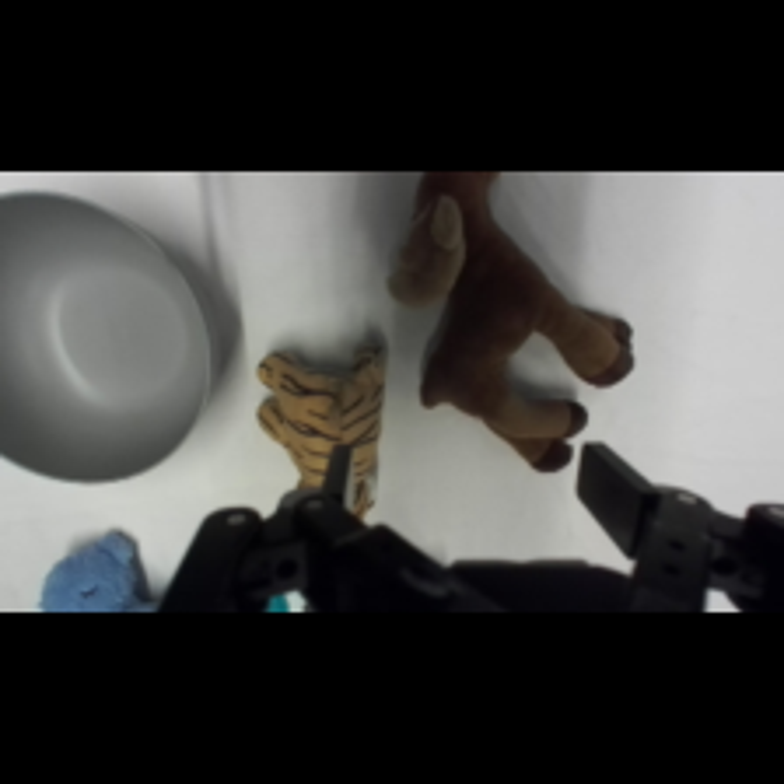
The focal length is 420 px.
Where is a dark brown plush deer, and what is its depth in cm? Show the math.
Location: (498, 323)
Endpoints: (422, 384), (545, 276)
Size in the image = sqrt((545 - 422)**2 + (384 - 276)**2) = 164 px
Physical size ~ 10.1 cm
Depth = focal length * physical size / size in the image = 420 * 10.1 / 164 = 25.9 cm
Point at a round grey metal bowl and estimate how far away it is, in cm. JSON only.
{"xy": [96, 334], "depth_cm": 30.7}
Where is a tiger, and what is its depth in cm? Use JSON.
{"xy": [323, 418], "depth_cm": 25.4}
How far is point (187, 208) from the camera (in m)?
0.28
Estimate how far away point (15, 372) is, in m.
0.29
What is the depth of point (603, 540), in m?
0.35
